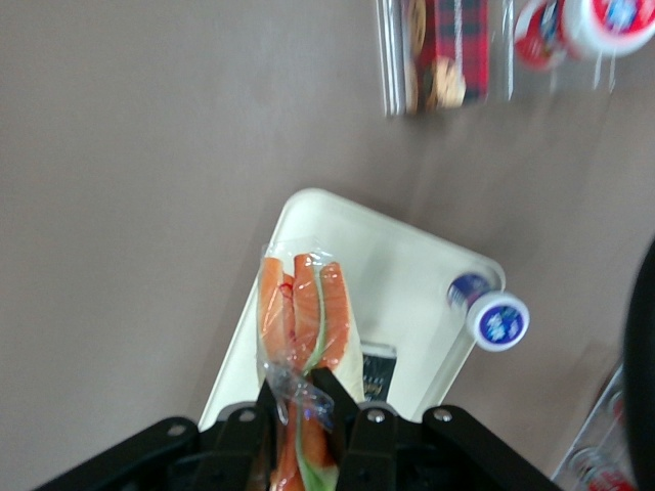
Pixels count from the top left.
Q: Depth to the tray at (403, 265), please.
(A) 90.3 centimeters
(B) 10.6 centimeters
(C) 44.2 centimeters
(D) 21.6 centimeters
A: C
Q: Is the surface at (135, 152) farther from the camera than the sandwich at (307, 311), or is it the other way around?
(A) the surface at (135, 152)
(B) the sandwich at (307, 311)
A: A
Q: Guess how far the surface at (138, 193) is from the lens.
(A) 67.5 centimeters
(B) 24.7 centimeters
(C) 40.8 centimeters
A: C
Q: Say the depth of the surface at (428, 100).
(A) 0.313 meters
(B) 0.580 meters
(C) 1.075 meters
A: A
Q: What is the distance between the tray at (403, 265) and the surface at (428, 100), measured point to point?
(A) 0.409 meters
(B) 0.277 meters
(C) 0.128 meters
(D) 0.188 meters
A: D
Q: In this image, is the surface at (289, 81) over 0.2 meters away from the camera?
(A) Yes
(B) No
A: A
